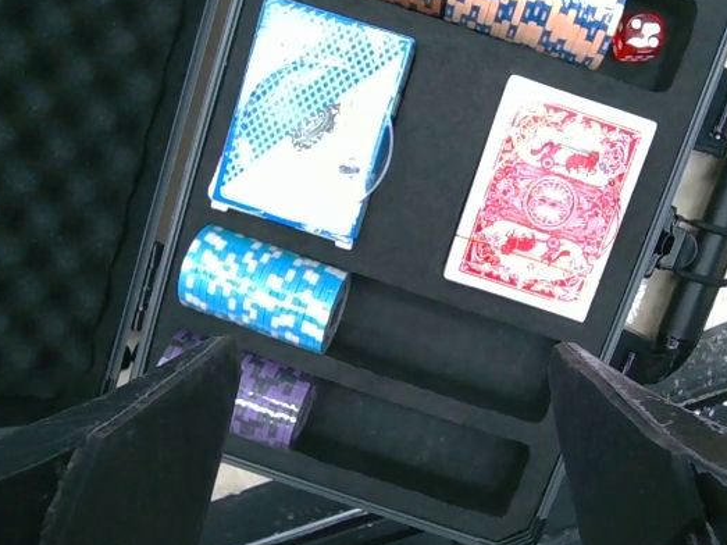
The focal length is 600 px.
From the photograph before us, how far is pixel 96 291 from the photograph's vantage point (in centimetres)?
29.4

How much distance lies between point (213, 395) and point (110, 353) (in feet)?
0.607

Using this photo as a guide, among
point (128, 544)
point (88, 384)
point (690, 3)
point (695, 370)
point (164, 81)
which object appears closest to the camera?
point (128, 544)

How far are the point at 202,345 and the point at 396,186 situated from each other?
0.145 m

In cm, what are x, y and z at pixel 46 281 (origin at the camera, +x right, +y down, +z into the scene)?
(-14.0, 0.4, 28.1)

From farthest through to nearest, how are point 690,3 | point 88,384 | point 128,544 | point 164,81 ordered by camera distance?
point 88,384
point 164,81
point 690,3
point 128,544

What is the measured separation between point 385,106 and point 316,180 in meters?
0.042

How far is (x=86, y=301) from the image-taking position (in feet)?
0.963

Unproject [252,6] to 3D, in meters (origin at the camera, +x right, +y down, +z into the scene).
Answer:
(-0.047, -0.114, 0.258)

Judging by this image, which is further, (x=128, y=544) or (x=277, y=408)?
(x=277, y=408)

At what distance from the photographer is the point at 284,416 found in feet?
0.896

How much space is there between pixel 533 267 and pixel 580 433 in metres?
0.142

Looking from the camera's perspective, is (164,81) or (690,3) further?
(164,81)

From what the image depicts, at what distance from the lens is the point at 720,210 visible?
27.5 cm

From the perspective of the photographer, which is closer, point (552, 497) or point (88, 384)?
point (552, 497)

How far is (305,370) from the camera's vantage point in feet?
0.933

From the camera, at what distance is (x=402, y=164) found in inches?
10.29

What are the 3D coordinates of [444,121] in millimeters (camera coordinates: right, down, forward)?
(35, -65, 255)

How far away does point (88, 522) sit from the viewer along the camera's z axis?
8.6 centimetres

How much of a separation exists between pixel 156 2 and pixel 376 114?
10.7cm

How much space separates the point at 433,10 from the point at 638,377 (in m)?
0.200

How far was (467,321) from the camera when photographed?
11.42 inches

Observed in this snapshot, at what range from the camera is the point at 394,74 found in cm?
24.7
